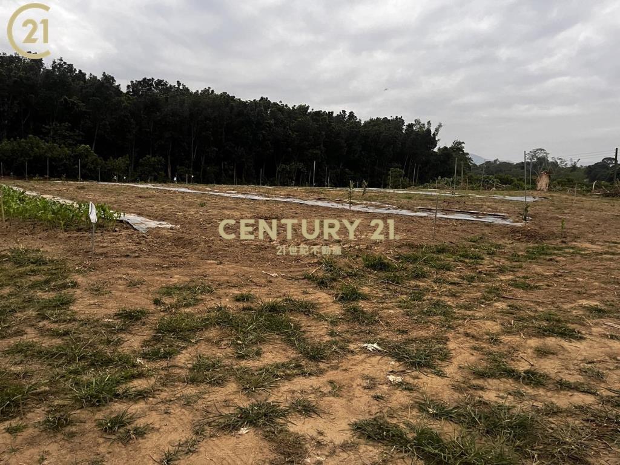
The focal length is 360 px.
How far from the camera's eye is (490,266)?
15.3ft

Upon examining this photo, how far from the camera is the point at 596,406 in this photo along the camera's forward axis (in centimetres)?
194

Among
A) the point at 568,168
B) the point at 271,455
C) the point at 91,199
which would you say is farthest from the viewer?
the point at 568,168

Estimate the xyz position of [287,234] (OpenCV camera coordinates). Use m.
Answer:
(-0.38, 0.03, 6.21)

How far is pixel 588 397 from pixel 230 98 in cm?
3351

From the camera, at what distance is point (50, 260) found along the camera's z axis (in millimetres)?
4211

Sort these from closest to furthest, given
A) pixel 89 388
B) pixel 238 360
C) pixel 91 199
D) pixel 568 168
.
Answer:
pixel 89 388
pixel 238 360
pixel 91 199
pixel 568 168

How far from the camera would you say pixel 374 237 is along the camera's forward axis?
6.20m

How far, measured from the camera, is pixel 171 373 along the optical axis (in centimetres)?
218

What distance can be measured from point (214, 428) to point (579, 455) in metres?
1.66

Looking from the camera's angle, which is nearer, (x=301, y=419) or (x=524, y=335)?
(x=301, y=419)

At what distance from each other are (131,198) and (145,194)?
1.59 metres

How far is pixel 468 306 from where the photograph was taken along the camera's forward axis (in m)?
3.35

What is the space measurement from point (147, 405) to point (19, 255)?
353 cm

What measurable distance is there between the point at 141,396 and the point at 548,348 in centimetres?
266

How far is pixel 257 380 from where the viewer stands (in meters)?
2.12

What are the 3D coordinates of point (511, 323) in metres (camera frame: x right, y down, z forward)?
(1.66, 0.74, 2.99)

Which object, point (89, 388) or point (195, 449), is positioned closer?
point (195, 449)

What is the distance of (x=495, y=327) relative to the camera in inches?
115

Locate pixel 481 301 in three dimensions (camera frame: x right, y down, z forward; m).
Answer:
(1.63, 0.66, 3.46)

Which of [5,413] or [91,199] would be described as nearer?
[5,413]

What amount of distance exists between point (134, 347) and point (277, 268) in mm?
2162

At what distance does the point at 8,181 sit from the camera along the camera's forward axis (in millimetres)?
16281
